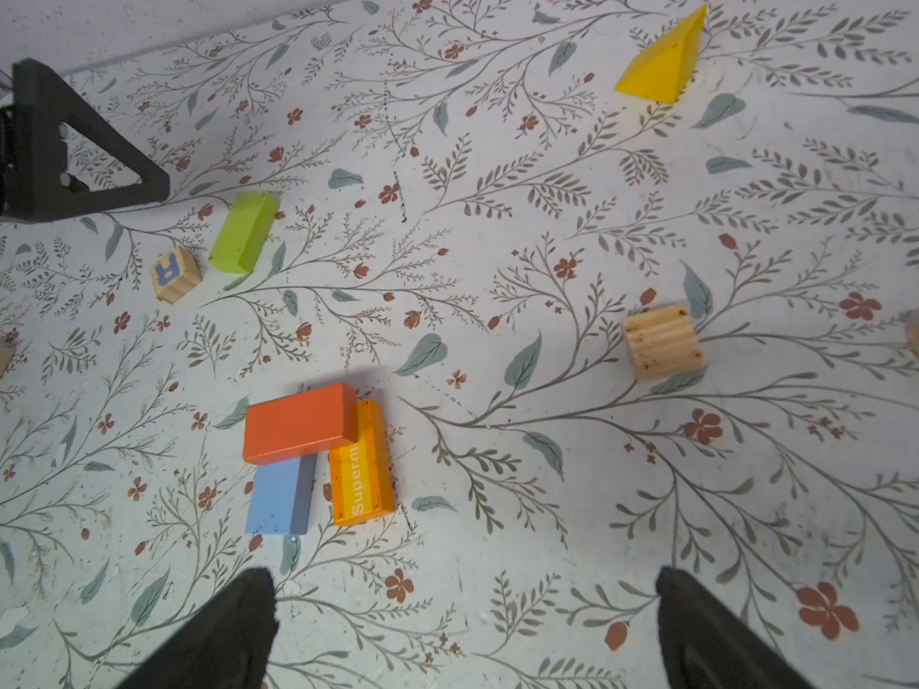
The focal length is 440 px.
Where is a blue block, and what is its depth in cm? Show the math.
Pixel: (282, 480)
Edge pixels: (253, 490), (311, 499)
Span in pixels = √((311 − 253)² + (499 − 490)²) = 59 px
Actual span ≈ 3.3 cm
Depth = focal length × actual span / span in pixels = 440 × 3.3 / 59 = 24.6 cm
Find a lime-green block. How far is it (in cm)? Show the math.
Pixel: (238, 244)
Edge pixels: (227, 272), (260, 192)
Span in pixels = √((260 − 227)² + (272 − 192)²) = 87 px
Actual span ≈ 6.3 cm
Depth = focal length × actual span / span in pixels = 440 × 6.3 / 87 = 31.9 cm
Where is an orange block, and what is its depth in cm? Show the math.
Pixel: (308, 423)
Edge pixels: (244, 439), (355, 411)
Span in pixels = √((355 − 244)² + (439 − 411)²) = 114 px
Actual span ≈ 6.4 cm
Depth = focal length × actual span / span in pixels = 440 × 6.4 / 114 = 24.7 cm
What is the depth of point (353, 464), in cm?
23.1
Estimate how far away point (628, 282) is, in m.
0.241
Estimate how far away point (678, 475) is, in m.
0.200
